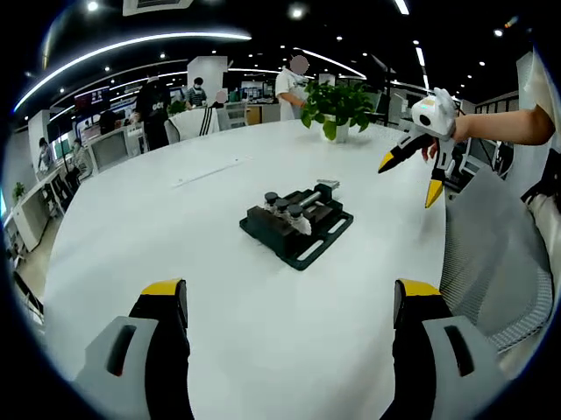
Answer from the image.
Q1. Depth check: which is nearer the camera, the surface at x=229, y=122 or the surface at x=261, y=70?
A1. The surface at x=229, y=122.

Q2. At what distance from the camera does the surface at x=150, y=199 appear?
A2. About 14.6 inches.

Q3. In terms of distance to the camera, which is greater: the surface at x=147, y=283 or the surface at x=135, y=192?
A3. The surface at x=135, y=192.

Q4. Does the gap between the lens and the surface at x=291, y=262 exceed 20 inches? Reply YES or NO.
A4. NO.

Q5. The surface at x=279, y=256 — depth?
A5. About 9.7 inches.

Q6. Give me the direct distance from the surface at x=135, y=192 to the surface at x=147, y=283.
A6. About 14.3 inches.

